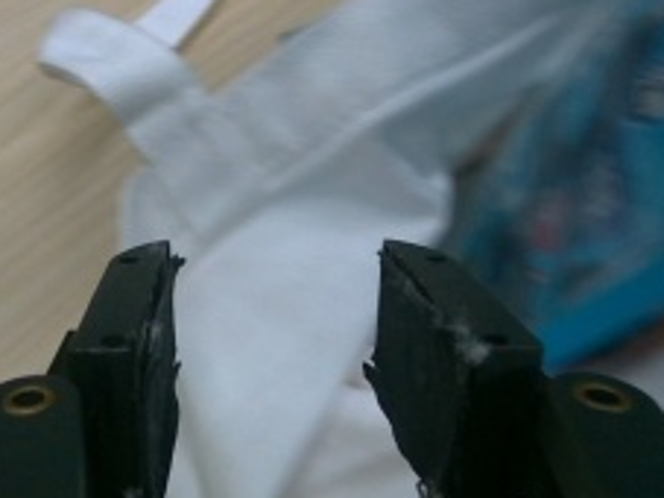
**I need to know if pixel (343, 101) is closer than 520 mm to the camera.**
yes

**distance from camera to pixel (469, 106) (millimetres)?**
251

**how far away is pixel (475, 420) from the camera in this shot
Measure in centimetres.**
7.8

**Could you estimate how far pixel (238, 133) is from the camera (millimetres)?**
241

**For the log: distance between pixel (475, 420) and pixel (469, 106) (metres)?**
0.191

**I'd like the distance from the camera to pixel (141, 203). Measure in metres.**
0.232

